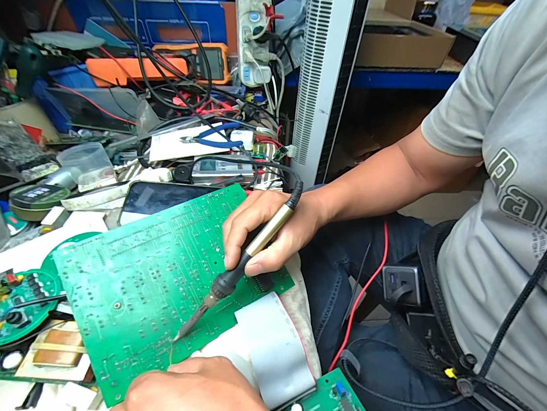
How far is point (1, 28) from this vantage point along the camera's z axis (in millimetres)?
522

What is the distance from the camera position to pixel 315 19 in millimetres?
573

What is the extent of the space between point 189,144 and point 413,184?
1.291 ft

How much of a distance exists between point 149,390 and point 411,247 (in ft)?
1.40

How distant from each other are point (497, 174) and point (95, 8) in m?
0.73

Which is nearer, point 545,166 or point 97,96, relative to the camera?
point 545,166

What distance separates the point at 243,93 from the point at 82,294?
53.9 centimetres

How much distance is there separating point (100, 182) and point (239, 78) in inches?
16.97

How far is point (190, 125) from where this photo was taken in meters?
0.49

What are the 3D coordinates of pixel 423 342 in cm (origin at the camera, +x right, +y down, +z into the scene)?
(19.4, 17.7, 31.3)

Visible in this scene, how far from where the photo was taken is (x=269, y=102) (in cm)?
66.8

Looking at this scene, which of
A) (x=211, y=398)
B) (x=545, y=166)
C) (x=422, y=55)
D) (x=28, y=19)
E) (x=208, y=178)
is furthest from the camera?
(x=422, y=55)

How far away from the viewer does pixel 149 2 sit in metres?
0.50

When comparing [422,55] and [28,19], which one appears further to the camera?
[422,55]

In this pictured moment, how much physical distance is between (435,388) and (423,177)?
11.36 inches

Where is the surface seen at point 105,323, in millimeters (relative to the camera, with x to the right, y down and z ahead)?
(-166, 117, 241)

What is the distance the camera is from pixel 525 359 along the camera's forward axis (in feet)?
0.73

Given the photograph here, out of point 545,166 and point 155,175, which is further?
point 155,175

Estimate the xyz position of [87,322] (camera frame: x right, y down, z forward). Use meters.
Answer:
(-0.181, 0.114, 0.237)

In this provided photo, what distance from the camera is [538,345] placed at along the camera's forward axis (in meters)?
0.22

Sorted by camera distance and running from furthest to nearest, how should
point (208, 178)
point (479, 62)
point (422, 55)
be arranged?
point (422, 55)
point (208, 178)
point (479, 62)

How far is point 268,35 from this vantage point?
55.3 centimetres

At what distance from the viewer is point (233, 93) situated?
57.5cm
